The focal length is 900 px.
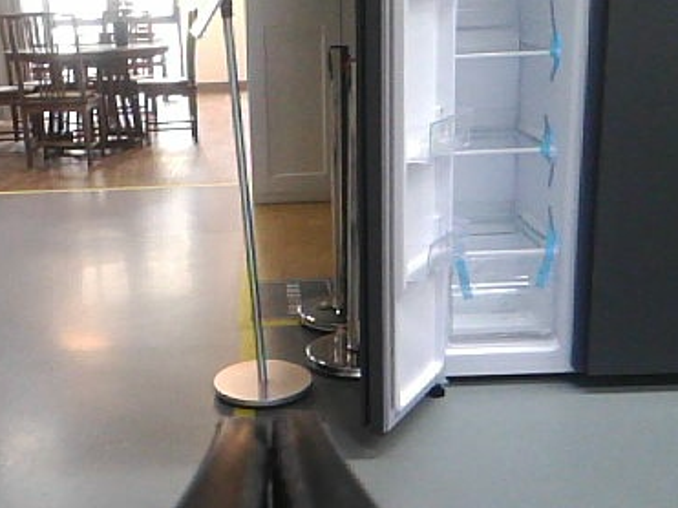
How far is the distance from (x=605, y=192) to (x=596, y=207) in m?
0.041

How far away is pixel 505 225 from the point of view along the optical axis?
2.711 m

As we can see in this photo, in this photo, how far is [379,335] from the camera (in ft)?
6.437

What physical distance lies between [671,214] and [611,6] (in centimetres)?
51.5

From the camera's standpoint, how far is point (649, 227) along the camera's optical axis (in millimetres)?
2236

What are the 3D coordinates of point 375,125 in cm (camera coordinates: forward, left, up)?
(184.9, -7.4, 26.2)

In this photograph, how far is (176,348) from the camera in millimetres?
2654

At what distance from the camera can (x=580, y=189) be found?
2.266 meters

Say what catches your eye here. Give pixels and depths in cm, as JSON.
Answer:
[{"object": "open door", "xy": [406, 125], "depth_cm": 188.7}]

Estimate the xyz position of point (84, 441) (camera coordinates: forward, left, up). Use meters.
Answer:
(2.086, 0.594, -0.440)

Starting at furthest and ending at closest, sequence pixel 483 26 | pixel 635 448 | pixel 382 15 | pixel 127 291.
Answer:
pixel 127 291, pixel 483 26, pixel 635 448, pixel 382 15

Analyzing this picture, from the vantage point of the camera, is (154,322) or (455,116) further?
(154,322)

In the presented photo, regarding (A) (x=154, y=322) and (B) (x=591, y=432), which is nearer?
(B) (x=591, y=432)

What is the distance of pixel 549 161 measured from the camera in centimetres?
241.0

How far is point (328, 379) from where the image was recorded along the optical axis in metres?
2.428

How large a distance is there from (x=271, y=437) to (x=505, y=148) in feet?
8.490

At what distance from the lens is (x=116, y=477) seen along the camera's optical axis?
1.919 m

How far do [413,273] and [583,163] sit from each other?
22.22 inches
